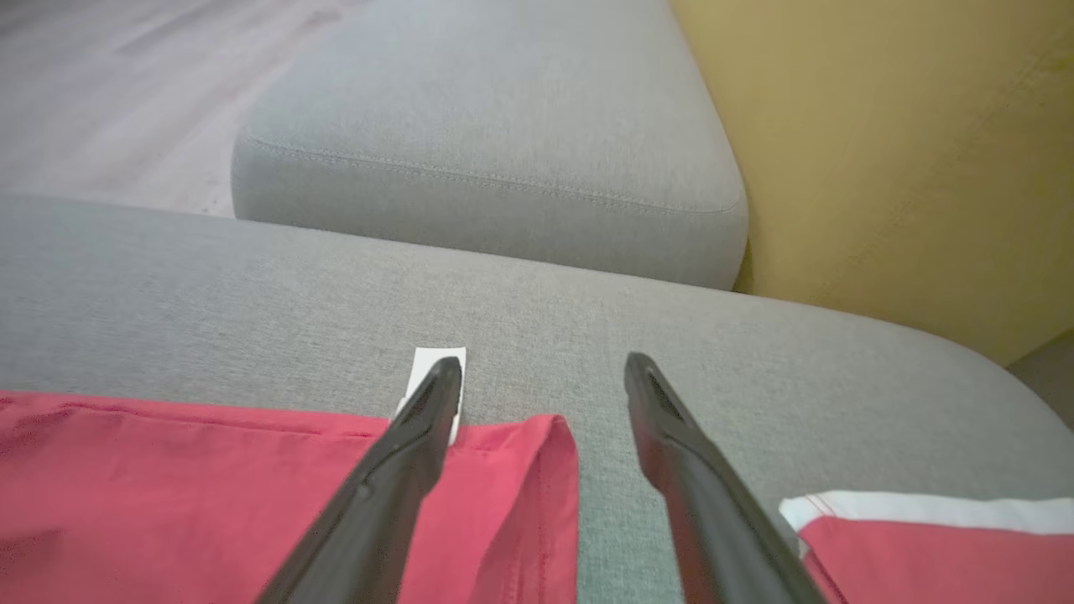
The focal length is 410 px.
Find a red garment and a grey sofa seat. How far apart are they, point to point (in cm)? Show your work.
Red garment: pixel (165, 496), depth ≈ 14.4 cm
Grey sofa seat: pixel (493, 127), depth ≈ 40.4 cm
Offset across the image ≈ 27.8 cm
Depth offset = 40.4 − 14.4 = 26.0 cm
Total distance = √(offset across the image² + depth offset²) = √(27.8² + 26.0²) = 38.1 cm
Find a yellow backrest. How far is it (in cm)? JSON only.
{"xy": [893, 101], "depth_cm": 31.9}
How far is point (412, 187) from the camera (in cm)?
38.9
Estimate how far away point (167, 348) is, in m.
0.19
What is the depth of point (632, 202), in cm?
39.7
